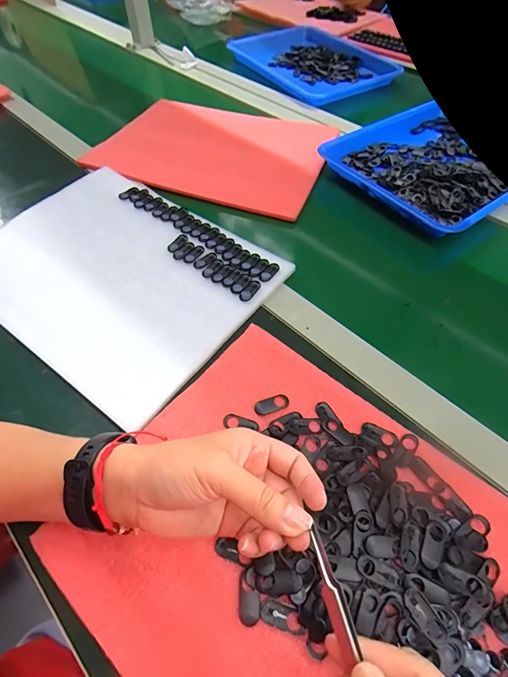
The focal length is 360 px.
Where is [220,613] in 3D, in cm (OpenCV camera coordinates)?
(-2.3, 18.7, 24.5)

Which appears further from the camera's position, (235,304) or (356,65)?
(356,65)

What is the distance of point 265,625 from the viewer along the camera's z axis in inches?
9.47

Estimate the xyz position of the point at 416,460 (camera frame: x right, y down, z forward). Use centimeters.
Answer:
(13.6, 10.2, 30.1)

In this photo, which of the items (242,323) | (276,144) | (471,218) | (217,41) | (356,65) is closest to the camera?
(242,323)

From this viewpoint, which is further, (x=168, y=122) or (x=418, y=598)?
(x=168, y=122)

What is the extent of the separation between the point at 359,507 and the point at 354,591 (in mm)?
52

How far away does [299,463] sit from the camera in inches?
9.60

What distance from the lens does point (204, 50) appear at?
1.059 m

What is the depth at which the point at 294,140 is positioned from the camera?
2.005ft

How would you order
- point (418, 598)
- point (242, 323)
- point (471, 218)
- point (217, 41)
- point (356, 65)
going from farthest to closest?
point (217, 41)
point (356, 65)
point (471, 218)
point (242, 323)
point (418, 598)

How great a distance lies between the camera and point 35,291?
0.410 m

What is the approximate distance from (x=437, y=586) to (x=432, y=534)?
3.2cm

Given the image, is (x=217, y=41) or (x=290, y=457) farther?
(x=217, y=41)

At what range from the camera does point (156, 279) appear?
0.418 m

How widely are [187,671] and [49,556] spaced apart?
125 millimetres

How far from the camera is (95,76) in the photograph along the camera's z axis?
1.044 m

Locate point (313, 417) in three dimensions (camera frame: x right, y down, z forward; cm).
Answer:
(5.3, 7.1, 32.1)

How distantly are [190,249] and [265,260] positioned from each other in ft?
0.311

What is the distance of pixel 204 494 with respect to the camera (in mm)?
205

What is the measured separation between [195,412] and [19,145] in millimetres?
595

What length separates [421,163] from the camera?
561 mm

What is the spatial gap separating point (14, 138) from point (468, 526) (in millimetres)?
837
